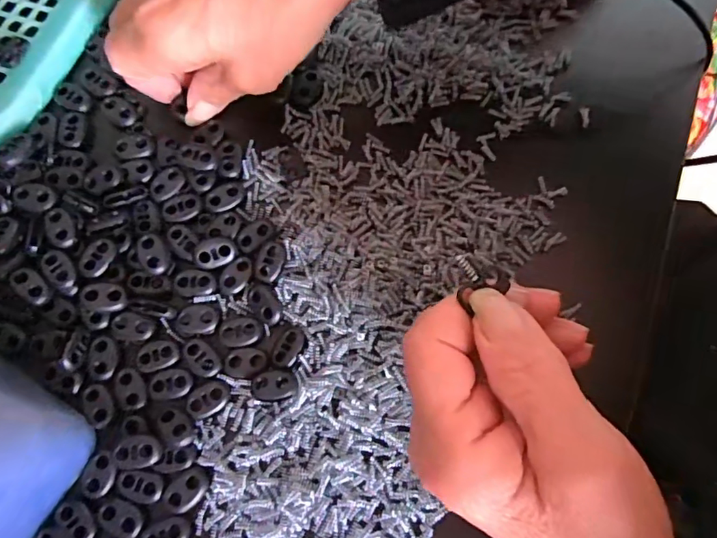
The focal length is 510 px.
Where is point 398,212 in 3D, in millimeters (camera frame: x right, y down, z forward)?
(21, -30, 267)

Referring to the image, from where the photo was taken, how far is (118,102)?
281 mm

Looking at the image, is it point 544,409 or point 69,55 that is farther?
point 69,55

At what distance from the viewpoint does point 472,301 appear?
0.170 metres

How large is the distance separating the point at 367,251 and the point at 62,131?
18.0 cm

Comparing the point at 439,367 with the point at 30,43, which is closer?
the point at 439,367

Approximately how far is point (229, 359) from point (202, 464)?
49 mm

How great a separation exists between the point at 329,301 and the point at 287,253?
33 millimetres

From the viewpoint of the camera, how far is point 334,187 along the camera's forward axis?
27.3cm

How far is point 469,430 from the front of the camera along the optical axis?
0.495 feet

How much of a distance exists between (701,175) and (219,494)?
2.182 feet

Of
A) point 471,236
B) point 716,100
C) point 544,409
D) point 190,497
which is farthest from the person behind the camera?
point 716,100

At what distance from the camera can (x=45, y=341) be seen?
24.9cm

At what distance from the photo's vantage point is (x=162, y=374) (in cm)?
24.3

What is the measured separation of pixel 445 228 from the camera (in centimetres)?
26.4

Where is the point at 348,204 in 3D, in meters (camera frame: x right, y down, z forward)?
(-0.005, -0.034, 0.268)

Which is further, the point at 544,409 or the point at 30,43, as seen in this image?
the point at 30,43

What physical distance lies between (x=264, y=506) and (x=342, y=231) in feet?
0.439

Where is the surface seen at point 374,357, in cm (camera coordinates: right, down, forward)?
(0.8, 4.3, 24.8)

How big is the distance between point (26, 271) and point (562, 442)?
9.81 inches

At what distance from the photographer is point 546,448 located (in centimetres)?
14.4

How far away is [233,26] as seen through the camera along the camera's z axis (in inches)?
8.29

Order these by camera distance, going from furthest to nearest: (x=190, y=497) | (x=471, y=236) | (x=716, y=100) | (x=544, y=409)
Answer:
(x=716, y=100), (x=471, y=236), (x=190, y=497), (x=544, y=409)
